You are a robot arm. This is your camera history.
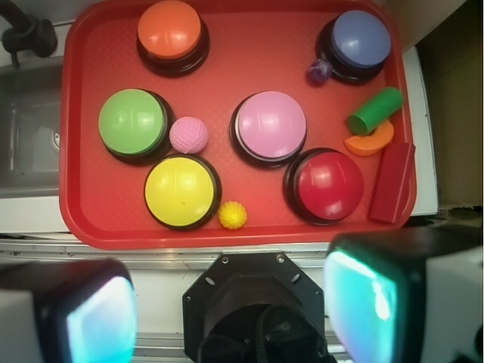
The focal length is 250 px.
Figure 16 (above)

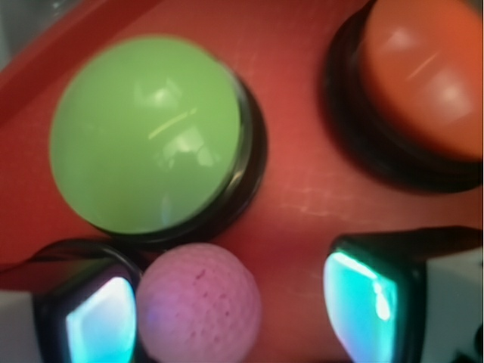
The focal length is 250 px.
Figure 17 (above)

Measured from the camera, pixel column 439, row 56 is 7cm away.
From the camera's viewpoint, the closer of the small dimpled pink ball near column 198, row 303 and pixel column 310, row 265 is the small dimpled pink ball near column 198, row 303.
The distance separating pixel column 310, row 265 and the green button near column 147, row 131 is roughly 8cm.
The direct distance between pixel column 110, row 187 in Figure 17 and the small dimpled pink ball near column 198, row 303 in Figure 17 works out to 5cm.
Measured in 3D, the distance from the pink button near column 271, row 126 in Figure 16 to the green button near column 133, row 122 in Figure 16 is 14cm.
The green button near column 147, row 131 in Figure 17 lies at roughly 8cm from the camera.
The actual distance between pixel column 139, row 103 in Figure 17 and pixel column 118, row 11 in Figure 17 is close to 8cm.
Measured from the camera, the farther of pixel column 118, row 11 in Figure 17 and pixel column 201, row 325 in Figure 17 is pixel column 118, row 11 in Figure 17.
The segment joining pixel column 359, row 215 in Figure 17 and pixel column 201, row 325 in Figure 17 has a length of 7cm.
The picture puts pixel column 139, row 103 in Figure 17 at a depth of 8cm.
